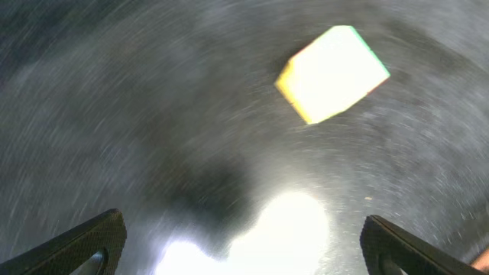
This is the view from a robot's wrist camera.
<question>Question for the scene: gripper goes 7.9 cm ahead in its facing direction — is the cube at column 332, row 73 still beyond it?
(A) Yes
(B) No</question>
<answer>A</answer>
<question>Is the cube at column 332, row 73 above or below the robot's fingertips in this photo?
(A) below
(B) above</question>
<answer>B</answer>
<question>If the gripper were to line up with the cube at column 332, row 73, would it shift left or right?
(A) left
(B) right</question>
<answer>B</answer>
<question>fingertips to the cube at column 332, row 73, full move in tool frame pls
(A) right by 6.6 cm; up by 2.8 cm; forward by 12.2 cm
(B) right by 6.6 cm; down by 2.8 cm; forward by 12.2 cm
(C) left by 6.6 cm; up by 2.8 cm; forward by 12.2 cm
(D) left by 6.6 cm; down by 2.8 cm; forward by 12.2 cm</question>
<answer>A</answer>
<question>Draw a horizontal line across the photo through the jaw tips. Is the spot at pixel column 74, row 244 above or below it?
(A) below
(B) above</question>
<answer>A</answer>
